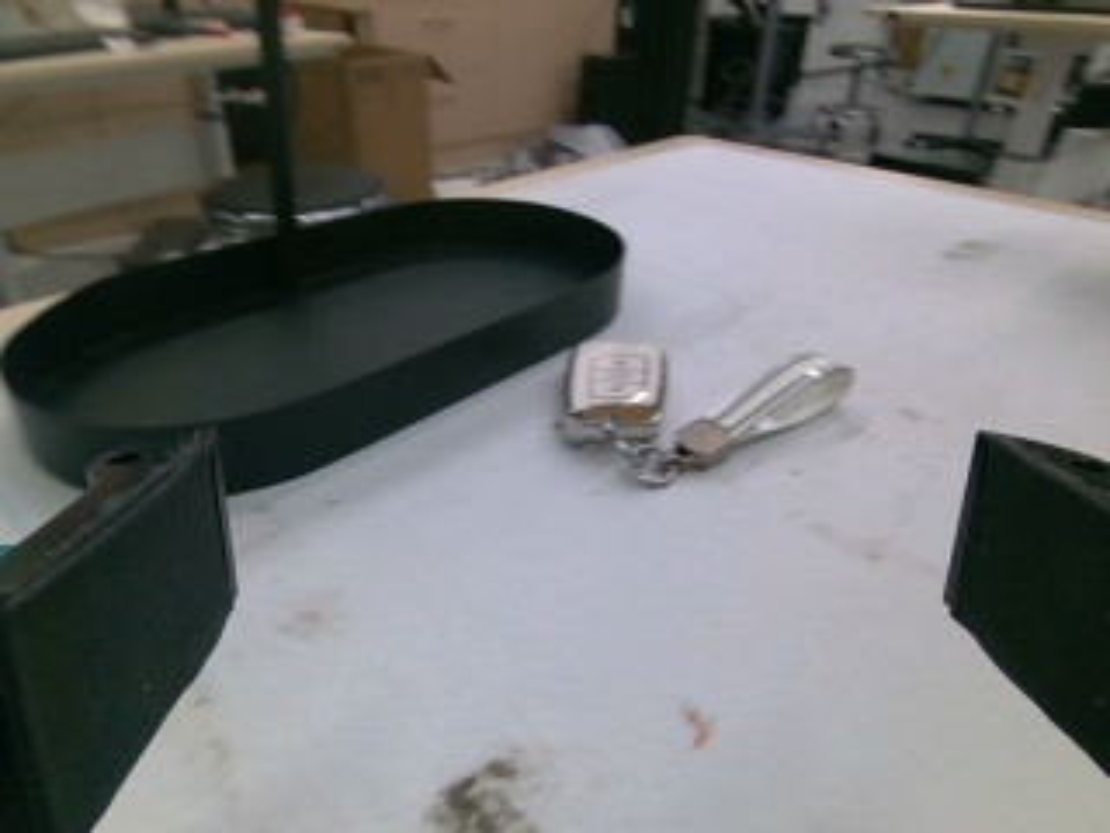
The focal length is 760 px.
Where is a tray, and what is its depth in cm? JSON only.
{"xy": [300, 338], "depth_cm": 35.6}
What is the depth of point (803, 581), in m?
0.226
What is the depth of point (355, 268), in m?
0.429
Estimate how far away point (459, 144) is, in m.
2.946
